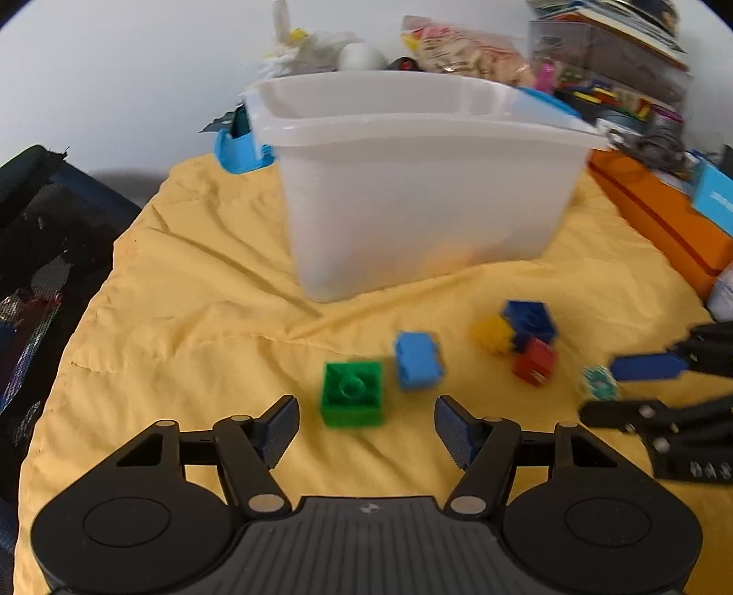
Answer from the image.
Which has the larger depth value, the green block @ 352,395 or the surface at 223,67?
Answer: surface at 223,67
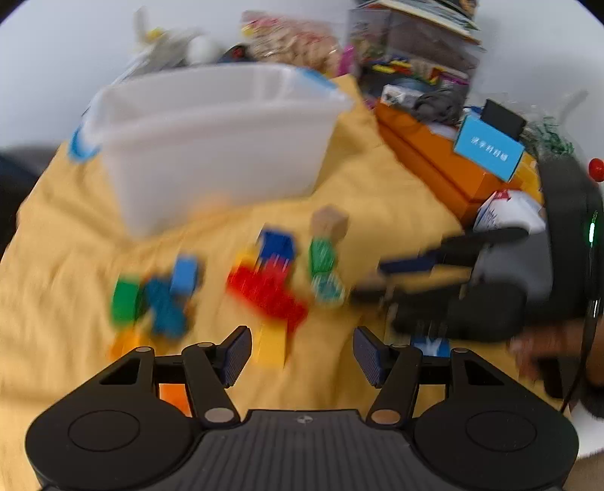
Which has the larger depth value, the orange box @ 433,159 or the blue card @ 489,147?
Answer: orange box
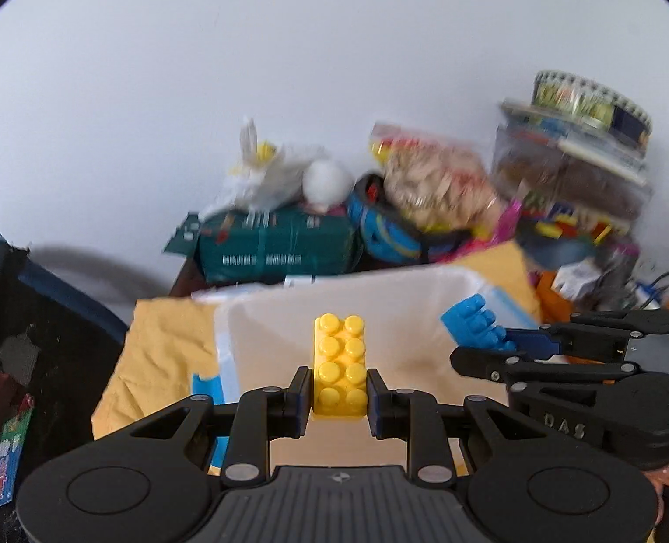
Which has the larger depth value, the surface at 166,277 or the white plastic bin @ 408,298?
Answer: surface at 166,277
